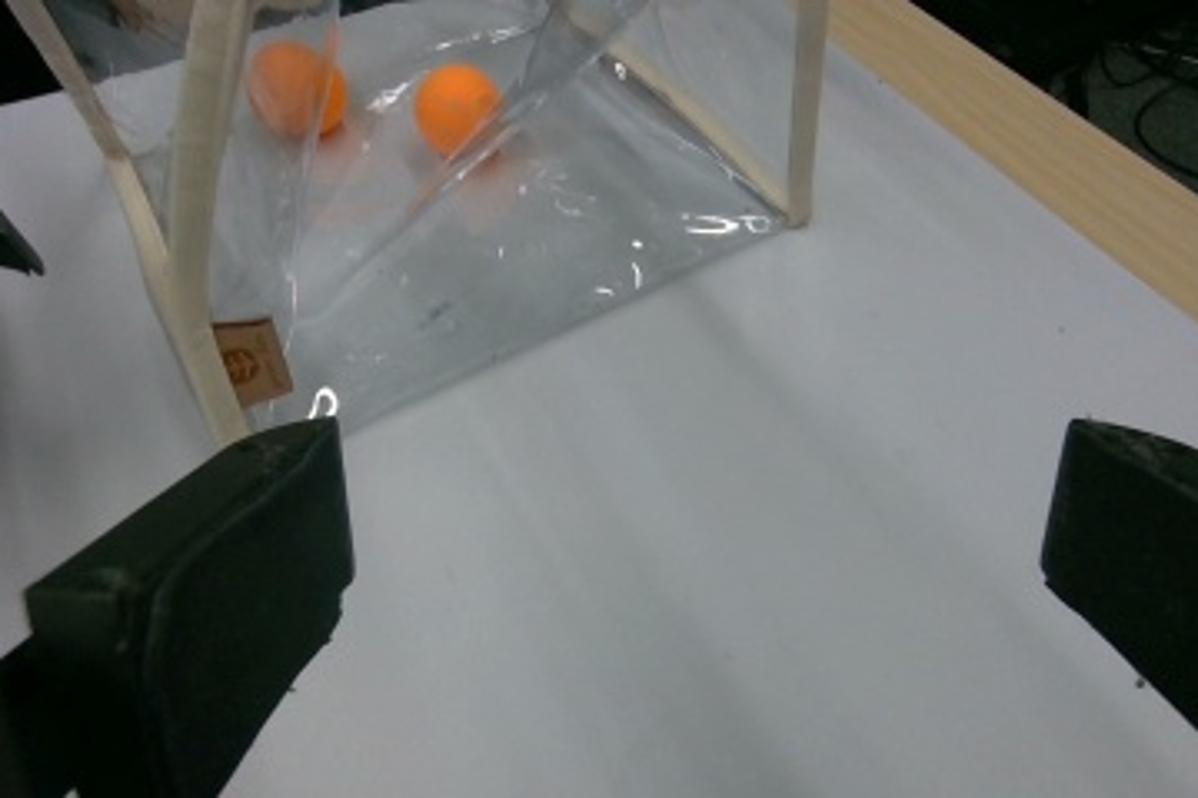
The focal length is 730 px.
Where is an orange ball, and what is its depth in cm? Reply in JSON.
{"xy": [457, 94], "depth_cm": 31.7}
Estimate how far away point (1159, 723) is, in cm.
20.7
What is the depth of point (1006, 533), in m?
0.239
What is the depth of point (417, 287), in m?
0.300
